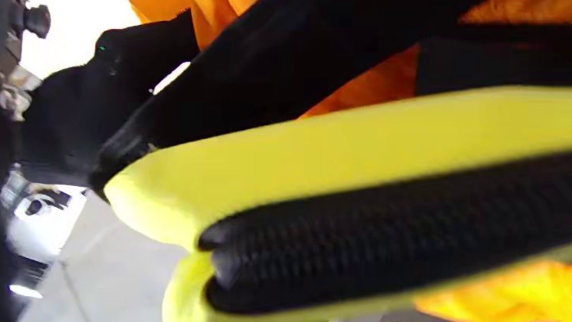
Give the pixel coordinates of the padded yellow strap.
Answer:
[453,159]

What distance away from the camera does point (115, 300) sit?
33.09 inches

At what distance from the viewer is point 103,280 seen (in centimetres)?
88.3

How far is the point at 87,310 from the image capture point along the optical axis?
2.823ft

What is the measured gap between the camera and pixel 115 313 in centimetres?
82.4
